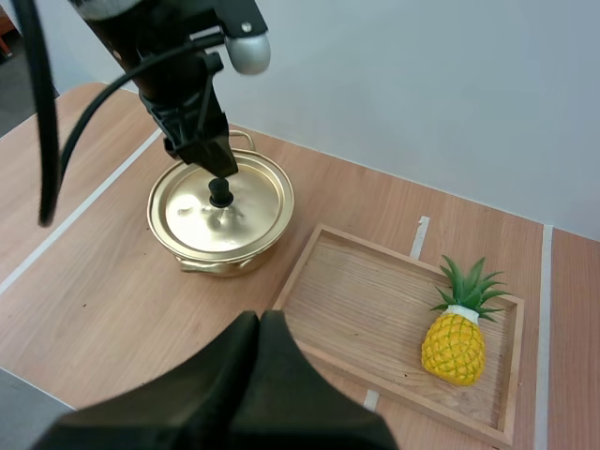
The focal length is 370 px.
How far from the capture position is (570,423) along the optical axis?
1.206ft

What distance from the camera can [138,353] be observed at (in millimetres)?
394

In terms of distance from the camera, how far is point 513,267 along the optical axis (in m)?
0.472

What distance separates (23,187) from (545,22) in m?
0.671

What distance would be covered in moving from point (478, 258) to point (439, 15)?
294 millimetres

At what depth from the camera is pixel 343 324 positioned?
413 millimetres

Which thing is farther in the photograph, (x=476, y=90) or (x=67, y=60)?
(x=67, y=60)

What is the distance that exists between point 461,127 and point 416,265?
0.182 m

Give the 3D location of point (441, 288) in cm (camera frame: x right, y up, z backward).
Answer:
(16.8, -7.4, -44.2)

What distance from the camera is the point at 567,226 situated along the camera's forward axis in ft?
1.648

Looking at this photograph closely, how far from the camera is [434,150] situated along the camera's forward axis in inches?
19.55

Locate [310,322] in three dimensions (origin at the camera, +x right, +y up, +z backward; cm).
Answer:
(0.9, -10.8, -41.3)

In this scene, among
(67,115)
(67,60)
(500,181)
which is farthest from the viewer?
(67,60)

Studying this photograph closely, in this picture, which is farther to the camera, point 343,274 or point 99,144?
point 99,144

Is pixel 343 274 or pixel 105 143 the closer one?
pixel 343 274

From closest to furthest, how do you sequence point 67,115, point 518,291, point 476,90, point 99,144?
point 476,90 → point 518,291 → point 99,144 → point 67,115

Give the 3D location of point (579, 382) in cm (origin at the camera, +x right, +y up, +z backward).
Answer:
(29.9, -16.8, -39.0)

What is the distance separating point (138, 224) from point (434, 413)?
42.4 cm

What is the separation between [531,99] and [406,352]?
12.14 inches

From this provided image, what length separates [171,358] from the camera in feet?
1.287

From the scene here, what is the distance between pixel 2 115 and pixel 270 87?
184.4 cm

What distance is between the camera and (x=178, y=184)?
44.8cm

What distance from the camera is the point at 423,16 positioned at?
1.227ft
